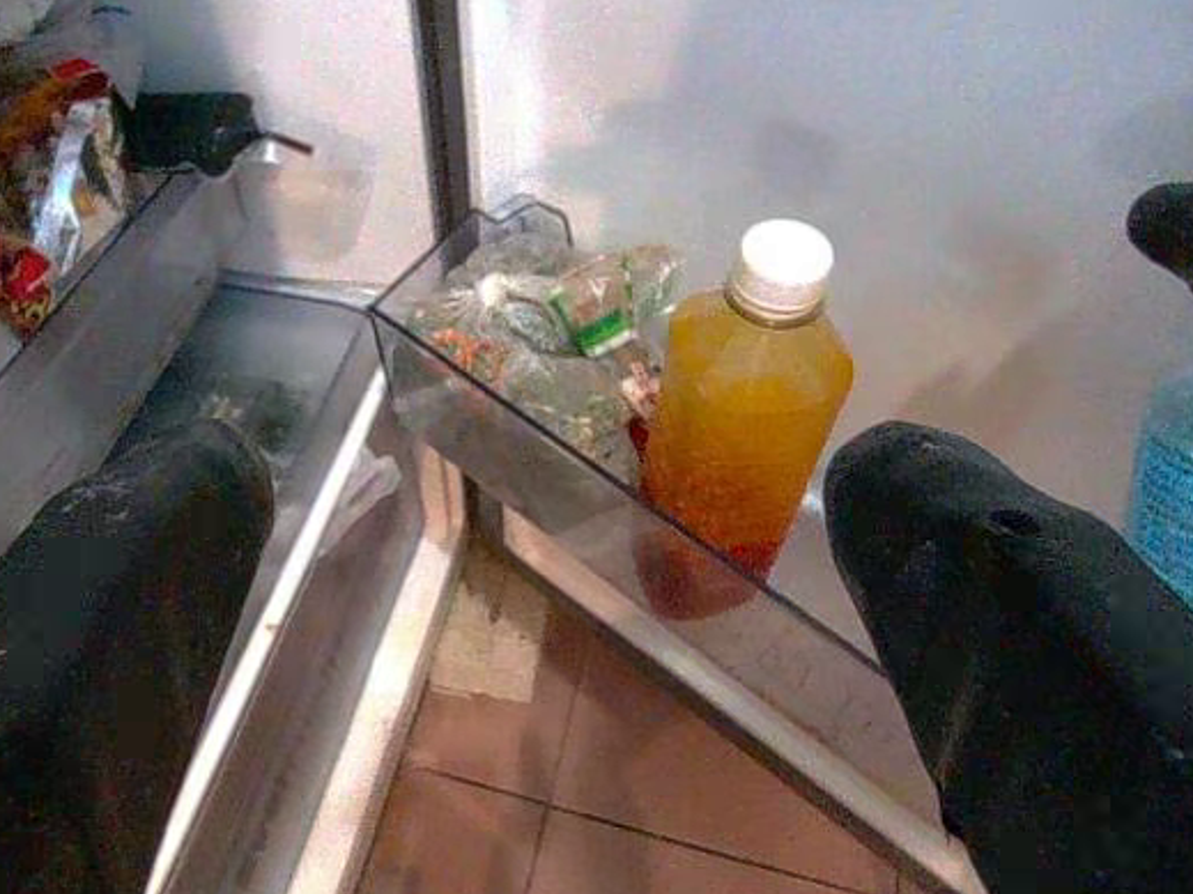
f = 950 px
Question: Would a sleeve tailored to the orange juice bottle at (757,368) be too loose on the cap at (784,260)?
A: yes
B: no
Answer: A

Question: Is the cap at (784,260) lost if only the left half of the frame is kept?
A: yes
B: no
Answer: A

